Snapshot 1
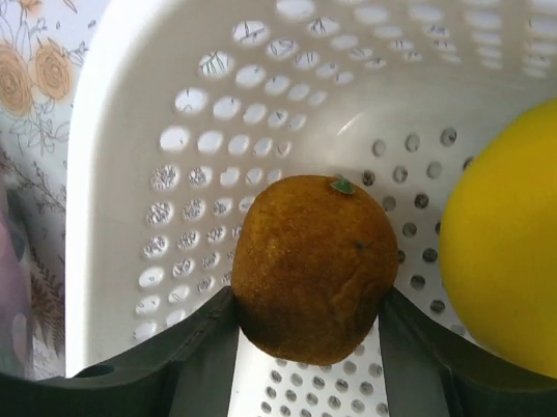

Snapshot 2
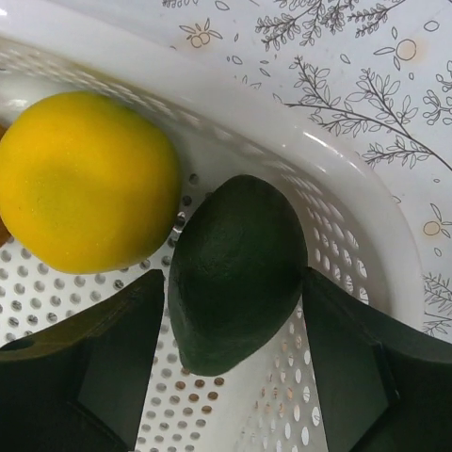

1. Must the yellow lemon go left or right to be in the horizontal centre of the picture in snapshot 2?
Right
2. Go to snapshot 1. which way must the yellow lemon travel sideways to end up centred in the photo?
Left
